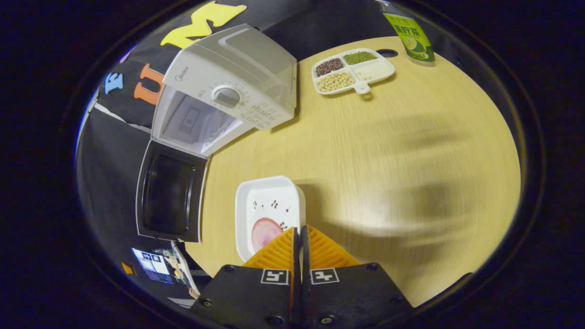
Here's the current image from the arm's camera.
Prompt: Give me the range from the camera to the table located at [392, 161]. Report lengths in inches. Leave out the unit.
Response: 5.8

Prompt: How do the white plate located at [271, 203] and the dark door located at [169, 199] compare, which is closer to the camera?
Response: white plate

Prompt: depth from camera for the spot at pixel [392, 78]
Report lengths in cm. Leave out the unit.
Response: 16.8

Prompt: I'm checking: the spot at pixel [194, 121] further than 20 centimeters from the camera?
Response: Yes.

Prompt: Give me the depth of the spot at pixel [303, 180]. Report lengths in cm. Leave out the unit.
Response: 22.2

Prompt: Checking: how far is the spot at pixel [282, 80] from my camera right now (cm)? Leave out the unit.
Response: 24.8

